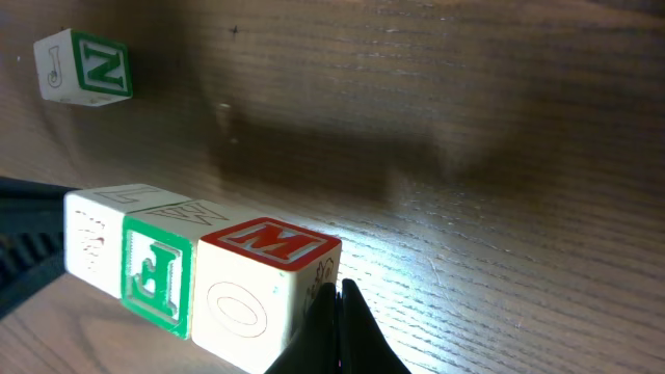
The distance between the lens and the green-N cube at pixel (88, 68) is 17 cm.
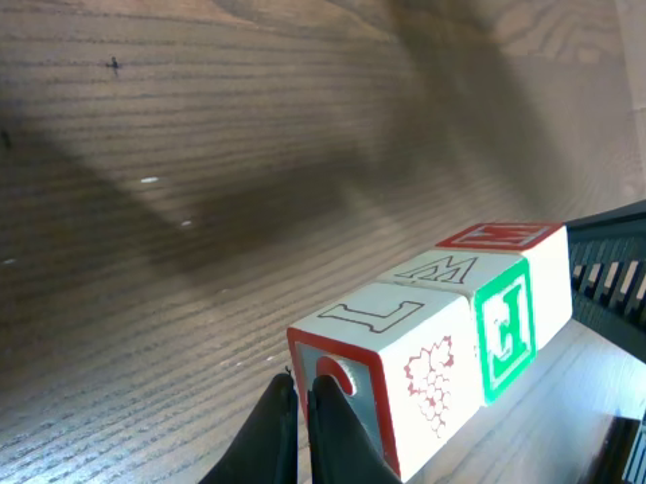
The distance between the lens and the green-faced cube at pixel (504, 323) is 11 cm.
